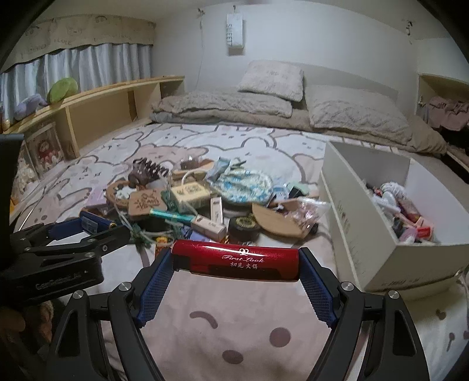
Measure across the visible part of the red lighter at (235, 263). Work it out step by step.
Physical span ≈ 2.1 cm
Endpoints: (234, 279), (237, 244)
Span in the image = √((237 − 234)² + (279 − 244)²) = 35 px
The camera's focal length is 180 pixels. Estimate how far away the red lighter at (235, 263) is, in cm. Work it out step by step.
Depth = focal length × physical span / span in the image = 180 × 2.1 / 35 = 10.8 cm
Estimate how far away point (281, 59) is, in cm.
95.5
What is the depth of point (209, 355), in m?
0.135
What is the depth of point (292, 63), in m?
0.948
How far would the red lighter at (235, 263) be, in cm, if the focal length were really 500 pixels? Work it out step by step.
Depth = focal length × physical span / span in the image = 500 × 2.1 / 35 = 30.0 cm
